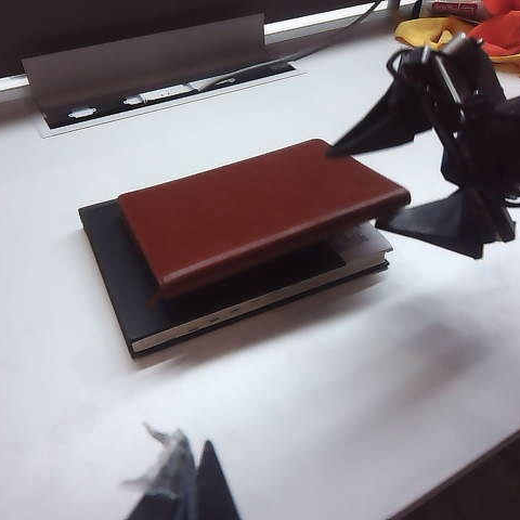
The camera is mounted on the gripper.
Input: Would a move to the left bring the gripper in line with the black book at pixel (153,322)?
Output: Yes.
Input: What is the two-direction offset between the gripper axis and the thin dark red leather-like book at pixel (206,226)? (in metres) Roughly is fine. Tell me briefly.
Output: Move 0.02 metres left and 0.10 metres down.
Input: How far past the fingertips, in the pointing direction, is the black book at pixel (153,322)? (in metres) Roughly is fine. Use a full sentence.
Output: Along the tool axis, the black book at pixel (153,322) sits beyond the tool tip by 0.24 metres.
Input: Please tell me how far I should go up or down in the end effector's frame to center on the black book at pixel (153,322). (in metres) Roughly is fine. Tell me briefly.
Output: You'd move 0.14 metres down.
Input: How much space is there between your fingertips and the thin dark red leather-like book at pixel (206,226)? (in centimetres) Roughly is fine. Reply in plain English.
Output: Straight-line range from the fingertips to the thin dark red leather-like book at pixel (206,226): 33 centimetres.
